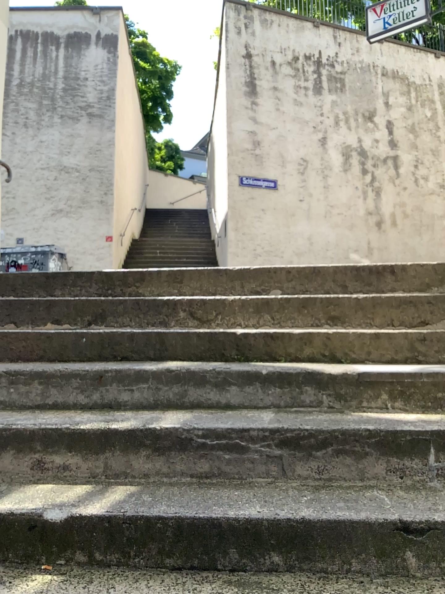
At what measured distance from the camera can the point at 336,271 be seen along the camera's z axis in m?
2.71

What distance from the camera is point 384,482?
1.53 m

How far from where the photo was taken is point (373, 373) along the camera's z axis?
1912mm

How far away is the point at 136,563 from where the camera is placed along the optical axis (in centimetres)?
133

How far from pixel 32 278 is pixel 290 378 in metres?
1.70

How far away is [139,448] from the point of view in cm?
166

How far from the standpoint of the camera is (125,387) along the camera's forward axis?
197 centimetres

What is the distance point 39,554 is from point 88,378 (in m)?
0.75

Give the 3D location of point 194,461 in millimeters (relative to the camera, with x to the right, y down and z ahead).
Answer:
(-94, 543, 1629)

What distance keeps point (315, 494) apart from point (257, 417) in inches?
14.1

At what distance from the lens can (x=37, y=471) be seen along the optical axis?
1642mm

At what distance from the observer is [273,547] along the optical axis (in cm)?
132

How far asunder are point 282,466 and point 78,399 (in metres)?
0.85

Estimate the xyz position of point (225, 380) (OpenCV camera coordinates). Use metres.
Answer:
(0.01, 0.33, 1.96)

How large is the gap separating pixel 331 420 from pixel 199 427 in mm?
444

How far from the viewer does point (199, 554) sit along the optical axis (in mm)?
1324

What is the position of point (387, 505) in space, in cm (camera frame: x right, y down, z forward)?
(45, 58, 138)

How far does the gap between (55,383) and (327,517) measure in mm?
1195
